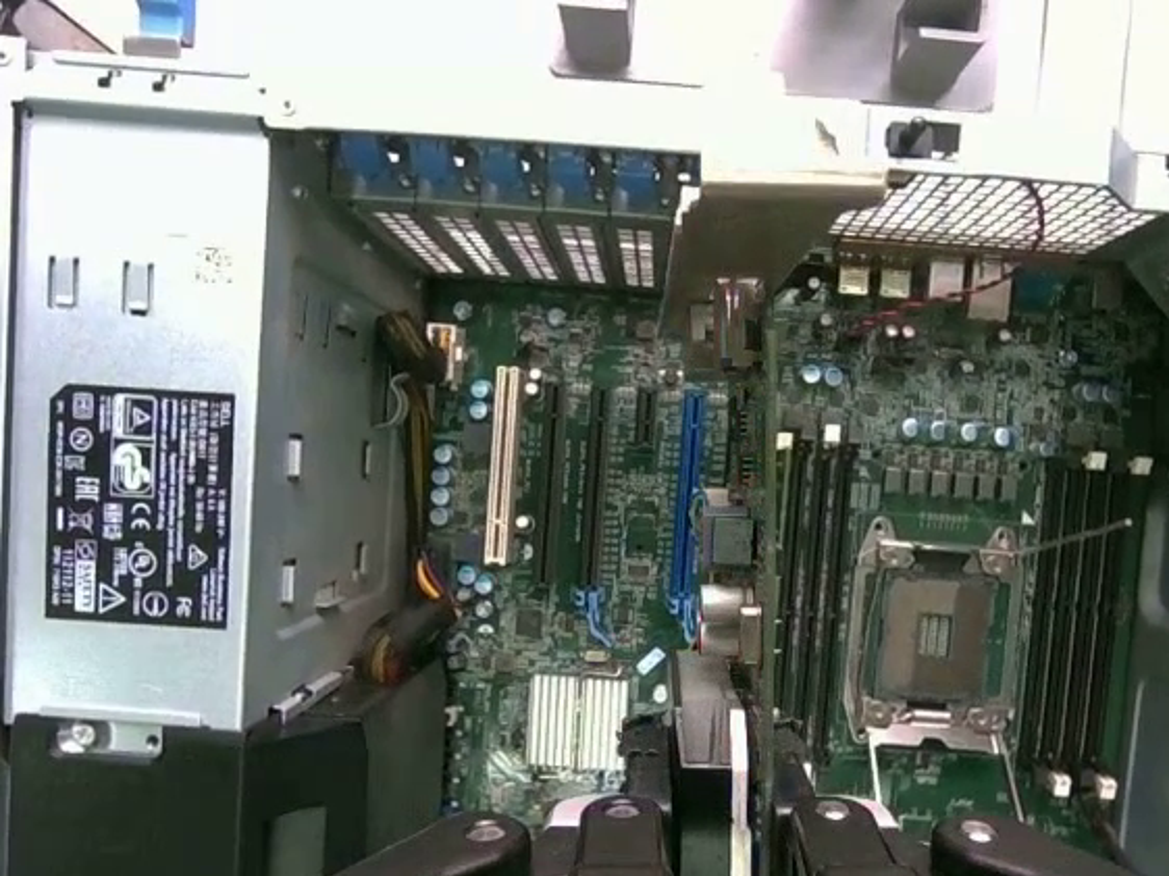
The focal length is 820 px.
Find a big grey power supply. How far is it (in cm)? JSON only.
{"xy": [148, 417], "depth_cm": 22.1}
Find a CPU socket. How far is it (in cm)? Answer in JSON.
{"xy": [924, 623], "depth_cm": 36.7}
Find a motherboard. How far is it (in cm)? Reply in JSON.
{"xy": [604, 539], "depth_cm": 36.6}
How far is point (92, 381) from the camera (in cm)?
22.0
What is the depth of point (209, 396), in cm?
22.1
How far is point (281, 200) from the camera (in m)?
0.227
